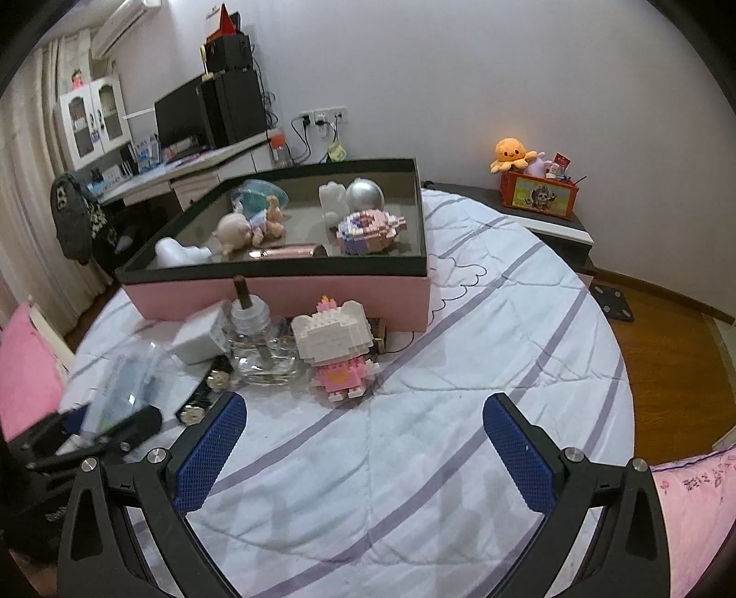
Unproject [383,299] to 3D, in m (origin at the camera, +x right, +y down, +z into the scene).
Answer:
(0.013, -0.010, 0.174)

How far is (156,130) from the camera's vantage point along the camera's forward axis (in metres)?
1.304

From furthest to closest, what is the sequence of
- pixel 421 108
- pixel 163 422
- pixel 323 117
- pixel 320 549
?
1. pixel 323 117
2. pixel 421 108
3. pixel 163 422
4. pixel 320 549

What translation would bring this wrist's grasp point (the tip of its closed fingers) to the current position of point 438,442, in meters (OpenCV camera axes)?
(0.038, 0.029, 0.004)

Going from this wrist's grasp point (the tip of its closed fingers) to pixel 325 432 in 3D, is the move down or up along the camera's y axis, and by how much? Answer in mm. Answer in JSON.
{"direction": "down", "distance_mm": 27}

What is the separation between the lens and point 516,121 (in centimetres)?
88.4

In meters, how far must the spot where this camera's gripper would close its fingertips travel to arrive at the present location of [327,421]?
0.037

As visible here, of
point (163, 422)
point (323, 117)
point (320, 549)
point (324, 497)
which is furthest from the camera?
point (323, 117)

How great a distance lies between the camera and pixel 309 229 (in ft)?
0.995

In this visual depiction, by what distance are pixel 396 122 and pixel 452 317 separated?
124.3cm

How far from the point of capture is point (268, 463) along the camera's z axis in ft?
0.435

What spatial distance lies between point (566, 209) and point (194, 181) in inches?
61.07

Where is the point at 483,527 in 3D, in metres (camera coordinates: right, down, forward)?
(0.056, 0.099, 0.096)

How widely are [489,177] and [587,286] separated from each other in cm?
66.2

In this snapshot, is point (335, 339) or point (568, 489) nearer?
point (568, 489)

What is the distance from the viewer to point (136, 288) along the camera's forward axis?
7.95 inches

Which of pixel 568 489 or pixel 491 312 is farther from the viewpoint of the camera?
pixel 491 312

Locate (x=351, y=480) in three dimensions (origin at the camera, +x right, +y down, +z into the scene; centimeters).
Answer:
(-0.6, 8.2, 12.4)

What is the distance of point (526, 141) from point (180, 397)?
1.420 metres

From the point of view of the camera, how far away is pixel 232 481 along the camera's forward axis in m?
0.123

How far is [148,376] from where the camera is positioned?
0.584 feet

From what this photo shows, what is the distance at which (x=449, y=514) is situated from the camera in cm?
10.4

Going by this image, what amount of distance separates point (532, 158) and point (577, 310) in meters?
1.044

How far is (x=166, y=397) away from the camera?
164mm

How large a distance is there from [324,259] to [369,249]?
0.293 feet

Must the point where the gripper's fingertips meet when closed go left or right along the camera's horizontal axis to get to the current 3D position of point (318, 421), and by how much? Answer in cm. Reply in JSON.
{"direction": "left", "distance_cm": 2.6}

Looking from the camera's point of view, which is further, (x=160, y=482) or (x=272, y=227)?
(x=272, y=227)
